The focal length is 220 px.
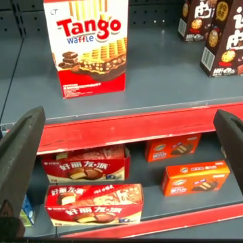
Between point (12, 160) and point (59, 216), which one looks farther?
point (59, 216)

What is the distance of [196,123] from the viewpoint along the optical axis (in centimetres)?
33.9

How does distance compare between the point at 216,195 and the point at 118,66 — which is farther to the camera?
the point at 216,195

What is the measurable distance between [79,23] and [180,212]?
54.0 cm

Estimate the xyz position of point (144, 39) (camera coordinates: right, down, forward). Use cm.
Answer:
(4.7, -17.4, 46.7)

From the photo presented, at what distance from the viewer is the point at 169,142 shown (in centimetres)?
66.3

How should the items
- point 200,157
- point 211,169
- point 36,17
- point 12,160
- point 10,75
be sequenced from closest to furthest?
point 12,160, point 10,75, point 36,17, point 211,169, point 200,157

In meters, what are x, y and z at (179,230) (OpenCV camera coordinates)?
(0.163, 0.304, 0.619)

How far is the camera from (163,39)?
0.470 metres

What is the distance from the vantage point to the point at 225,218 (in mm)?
637

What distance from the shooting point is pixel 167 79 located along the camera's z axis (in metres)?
0.364

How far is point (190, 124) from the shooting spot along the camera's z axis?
0.338 meters

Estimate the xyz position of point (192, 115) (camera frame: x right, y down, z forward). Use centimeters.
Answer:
(10.5, -0.9, 33.0)

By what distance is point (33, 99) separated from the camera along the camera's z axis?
0.320m

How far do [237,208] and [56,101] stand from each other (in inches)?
23.19

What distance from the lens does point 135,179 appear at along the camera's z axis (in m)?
0.658

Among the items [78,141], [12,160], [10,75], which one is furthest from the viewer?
[10,75]

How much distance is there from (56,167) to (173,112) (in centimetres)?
40.5

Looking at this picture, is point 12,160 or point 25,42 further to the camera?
point 25,42

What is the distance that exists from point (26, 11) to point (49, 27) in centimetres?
24.8

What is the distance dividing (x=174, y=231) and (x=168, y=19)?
0.552 metres

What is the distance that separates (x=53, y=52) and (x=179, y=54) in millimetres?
254

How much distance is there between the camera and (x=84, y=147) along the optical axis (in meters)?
0.305
